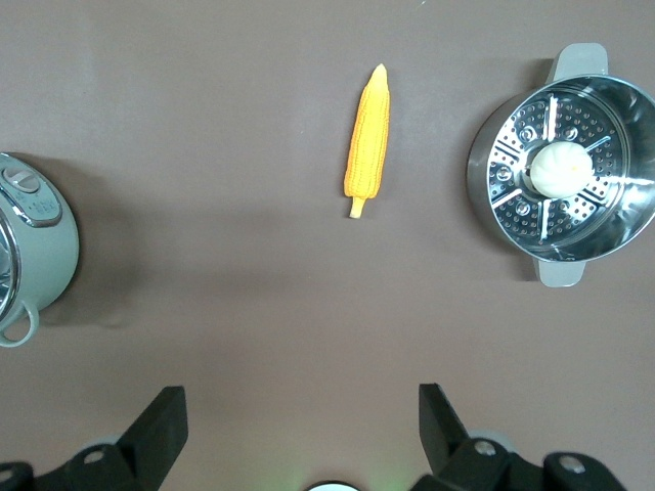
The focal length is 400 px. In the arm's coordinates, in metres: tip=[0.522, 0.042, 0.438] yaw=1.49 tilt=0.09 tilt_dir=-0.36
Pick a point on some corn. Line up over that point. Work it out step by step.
Corn: pixel (362, 179)
Spot straight below the gripper: (327, 227)
Gap right in the picture ≈ 0.050 m
Gap up in the picture ≈ 0.071 m
Picture right, in the arm's axes = (cos(yaw), sin(yaw)) = (cos(1.49), sin(1.49)) = (0.081, 0.997)
Picture up, in the arm's axes = (-sin(yaw), cos(yaw)) = (-0.997, 0.081)
Move = gap right * picture right + gap up * picture up = 0.050 * (0.081, 0.997) + 0.071 * (-0.997, 0.081) = (-0.067, 0.056) m
Goal = tip + move = (0.522, 0.042) + (-0.067, 0.056) = (0.455, 0.098) m
Length of the move = sqrt((-0.067)^2 + 0.056^2) = 0.087 m
Already lined up (within 0.02 m)? 0.087 >= 0.02, so no
